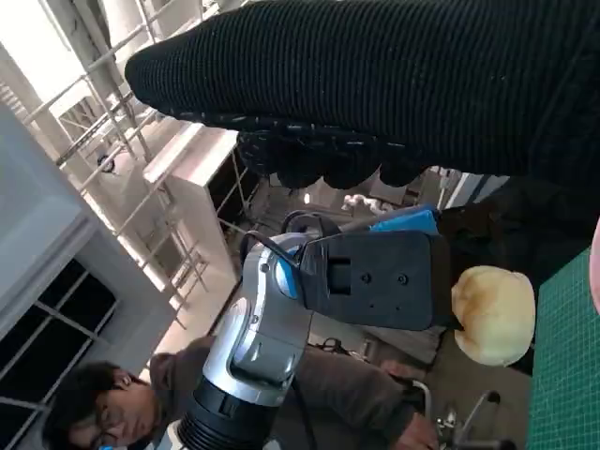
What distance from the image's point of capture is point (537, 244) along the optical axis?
3.570ft

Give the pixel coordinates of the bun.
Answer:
(495,313)

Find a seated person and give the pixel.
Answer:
(94, 403)

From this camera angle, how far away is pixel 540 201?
3.819 ft
